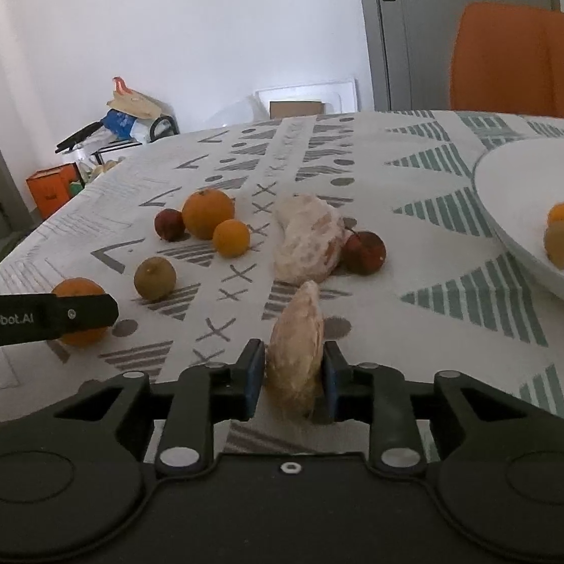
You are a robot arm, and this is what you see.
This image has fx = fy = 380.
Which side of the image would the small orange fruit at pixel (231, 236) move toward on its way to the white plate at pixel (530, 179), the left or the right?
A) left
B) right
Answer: B
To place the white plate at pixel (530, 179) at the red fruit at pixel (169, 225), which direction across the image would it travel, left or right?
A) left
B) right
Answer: A
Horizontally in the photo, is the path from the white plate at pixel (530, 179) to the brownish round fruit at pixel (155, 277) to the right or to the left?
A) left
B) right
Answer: A
